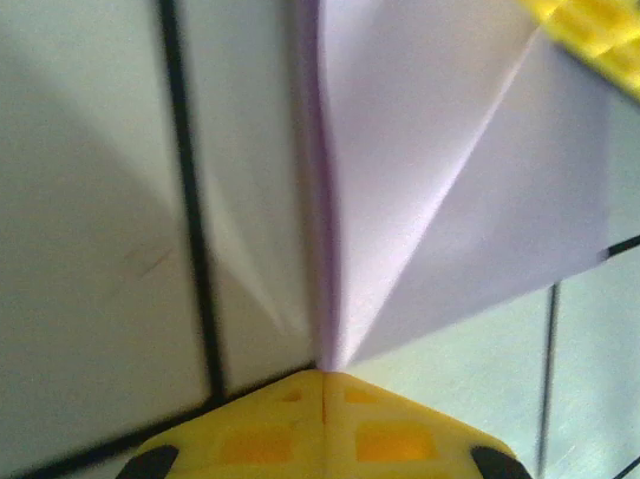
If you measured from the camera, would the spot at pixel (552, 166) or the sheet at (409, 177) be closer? The sheet at (409, 177)
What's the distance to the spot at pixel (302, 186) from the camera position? Approx. 8.5 cm
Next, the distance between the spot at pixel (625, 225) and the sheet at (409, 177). Approx. 9.6 cm
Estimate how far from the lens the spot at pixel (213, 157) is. Approx. 7.5 cm
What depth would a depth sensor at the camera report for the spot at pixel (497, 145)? Approx. 11.0 cm
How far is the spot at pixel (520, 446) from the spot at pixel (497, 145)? Approx. 9.5 cm
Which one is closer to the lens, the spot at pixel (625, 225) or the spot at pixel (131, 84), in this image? The spot at pixel (131, 84)
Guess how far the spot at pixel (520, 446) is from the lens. Approx. 14.5 cm
